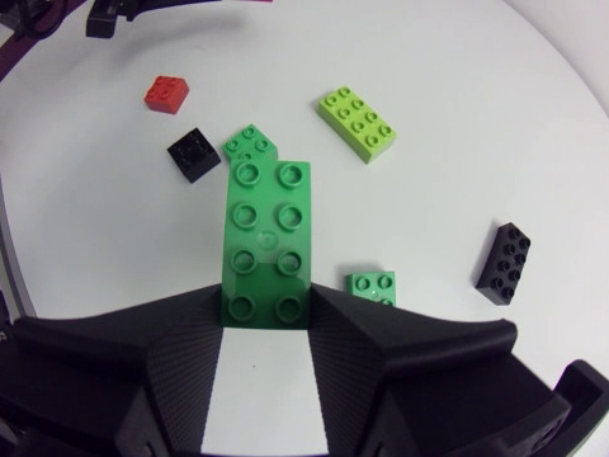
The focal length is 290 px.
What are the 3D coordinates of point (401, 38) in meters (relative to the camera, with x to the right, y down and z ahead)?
(0.120, -0.215, 0.269)

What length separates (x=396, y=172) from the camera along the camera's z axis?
9.05 inches

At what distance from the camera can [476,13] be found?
0.985 feet

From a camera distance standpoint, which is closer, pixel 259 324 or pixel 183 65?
pixel 259 324

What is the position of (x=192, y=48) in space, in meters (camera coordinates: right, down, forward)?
(-0.120, -0.200, 0.258)

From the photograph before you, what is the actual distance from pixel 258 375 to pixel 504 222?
24.9 cm

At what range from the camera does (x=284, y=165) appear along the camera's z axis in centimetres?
10.3

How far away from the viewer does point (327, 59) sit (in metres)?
0.256

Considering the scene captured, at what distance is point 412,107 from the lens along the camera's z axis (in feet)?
0.806

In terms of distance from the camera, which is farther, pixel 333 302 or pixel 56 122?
pixel 56 122

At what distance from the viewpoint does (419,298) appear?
8.20 inches

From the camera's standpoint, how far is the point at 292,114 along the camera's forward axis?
0.239 m

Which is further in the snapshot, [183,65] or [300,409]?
[183,65]

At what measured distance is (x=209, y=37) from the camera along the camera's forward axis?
0.262 metres

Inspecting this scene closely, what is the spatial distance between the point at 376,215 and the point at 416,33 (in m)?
0.243

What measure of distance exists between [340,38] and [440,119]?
0.137 meters

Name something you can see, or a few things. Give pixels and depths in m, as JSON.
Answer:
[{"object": "long black brick", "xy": [505, 262], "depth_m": 0.196}]

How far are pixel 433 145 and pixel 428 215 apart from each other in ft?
0.220
